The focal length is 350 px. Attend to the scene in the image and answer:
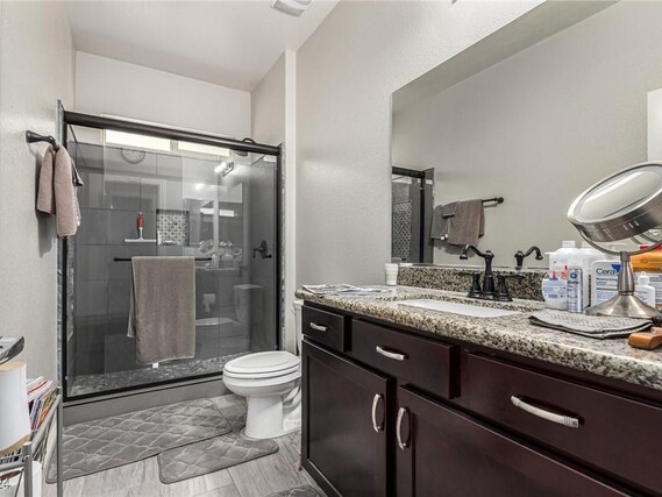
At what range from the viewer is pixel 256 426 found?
1.96 m

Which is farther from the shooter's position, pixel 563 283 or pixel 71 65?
pixel 71 65

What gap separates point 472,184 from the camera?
1487 mm

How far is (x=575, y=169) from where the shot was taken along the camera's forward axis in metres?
1.15

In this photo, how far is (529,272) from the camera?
4.04ft

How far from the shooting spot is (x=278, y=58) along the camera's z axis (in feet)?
9.39

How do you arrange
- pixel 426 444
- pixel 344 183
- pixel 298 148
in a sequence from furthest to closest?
1. pixel 298 148
2. pixel 344 183
3. pixel 426 444

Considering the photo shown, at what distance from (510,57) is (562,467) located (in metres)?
1.32

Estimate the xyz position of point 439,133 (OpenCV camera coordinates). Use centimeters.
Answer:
(50, -53, 164)

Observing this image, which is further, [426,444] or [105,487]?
[105,487]

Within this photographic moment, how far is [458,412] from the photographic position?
84 cm

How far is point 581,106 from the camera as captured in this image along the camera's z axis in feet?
3.72

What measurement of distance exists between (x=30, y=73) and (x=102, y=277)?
1493 mm

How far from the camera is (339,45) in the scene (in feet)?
7.34

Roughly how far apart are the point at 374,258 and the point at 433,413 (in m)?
1.11

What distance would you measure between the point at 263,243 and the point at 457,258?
1.75 meters

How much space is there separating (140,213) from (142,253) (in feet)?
1.02

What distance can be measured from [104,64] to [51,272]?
191 cm

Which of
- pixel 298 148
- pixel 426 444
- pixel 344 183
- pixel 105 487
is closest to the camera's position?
pixel 426 444

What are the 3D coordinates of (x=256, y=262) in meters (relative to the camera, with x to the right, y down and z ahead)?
(-0.63, 0.12, 2.94)

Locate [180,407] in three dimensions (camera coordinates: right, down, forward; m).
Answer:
(-1.01, 1.07, 2.32)

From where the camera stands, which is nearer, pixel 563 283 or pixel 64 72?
pixel 563 283

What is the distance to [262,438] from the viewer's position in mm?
1950
